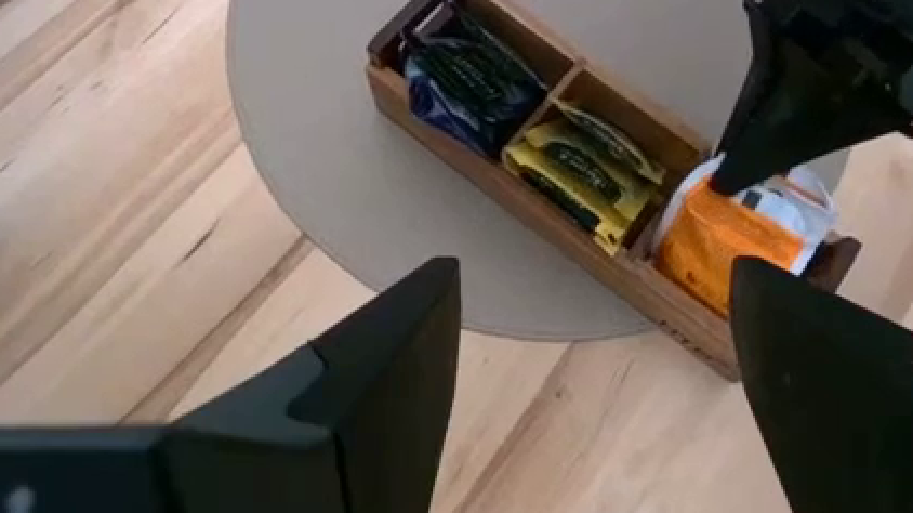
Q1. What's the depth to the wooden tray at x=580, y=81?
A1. Roughly 36.0 centimetres

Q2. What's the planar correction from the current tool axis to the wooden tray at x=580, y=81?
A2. Right 1.2 centimetres, then down 2.4 centimetres

